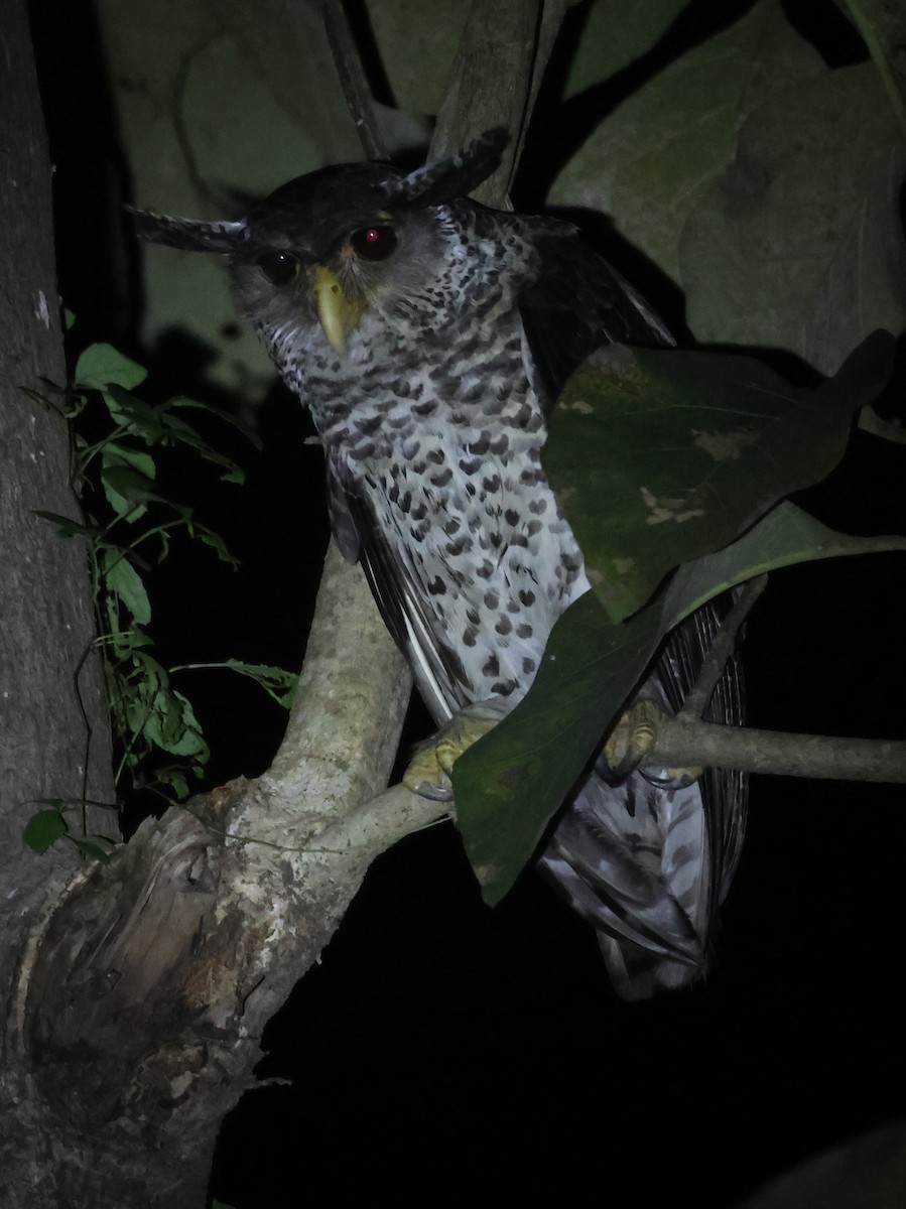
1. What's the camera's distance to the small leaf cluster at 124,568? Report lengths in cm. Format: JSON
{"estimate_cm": 97}
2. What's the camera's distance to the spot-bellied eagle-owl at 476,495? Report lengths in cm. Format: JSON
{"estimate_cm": 108}
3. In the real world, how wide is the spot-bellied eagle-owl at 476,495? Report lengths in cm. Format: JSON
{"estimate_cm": 25}
